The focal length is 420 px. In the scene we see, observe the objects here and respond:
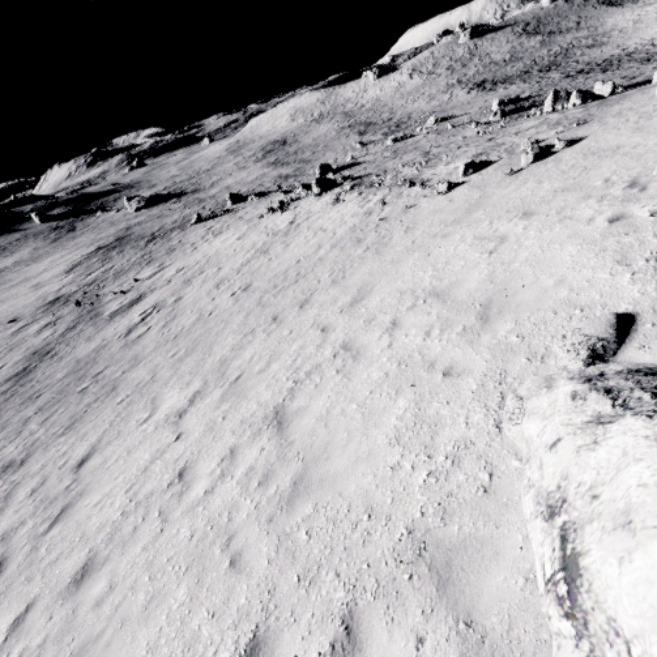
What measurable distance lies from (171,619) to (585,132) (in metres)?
16.0

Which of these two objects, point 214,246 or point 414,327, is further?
point 214,246

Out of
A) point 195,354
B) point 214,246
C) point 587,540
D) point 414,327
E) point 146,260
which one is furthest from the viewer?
point 146,260

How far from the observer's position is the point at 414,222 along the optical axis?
1394 centimetres

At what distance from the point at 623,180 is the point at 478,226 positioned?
2907 millimetres

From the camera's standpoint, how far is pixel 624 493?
3081mm

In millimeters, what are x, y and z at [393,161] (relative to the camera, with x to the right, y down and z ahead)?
(5111, -13263, 34761)

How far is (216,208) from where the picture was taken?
49093 mm

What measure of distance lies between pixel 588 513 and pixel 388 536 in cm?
221

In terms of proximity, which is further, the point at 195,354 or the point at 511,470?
the point at 195,354

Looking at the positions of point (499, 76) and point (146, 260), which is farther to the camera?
point (499, 76)

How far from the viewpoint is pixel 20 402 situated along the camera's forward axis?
1514 centimetres

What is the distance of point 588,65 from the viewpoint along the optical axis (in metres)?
57.6

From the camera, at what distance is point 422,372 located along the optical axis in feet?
23.0

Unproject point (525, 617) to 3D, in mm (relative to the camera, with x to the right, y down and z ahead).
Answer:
(1665, 2452, 3477)

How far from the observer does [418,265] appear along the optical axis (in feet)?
35.1

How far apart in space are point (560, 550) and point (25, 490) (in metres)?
11.6

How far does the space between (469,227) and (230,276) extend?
11.5 meters

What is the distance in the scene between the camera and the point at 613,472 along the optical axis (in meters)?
3.38

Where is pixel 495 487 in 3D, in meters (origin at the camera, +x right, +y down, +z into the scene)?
(1.83, 1.77, 4.60)

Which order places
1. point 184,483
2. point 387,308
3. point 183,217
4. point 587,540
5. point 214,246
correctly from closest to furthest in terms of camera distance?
point 587,540
point 184,483
point 387,308
point 214,246
point 183,217

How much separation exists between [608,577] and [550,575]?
0.69 meters

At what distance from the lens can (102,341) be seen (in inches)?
712
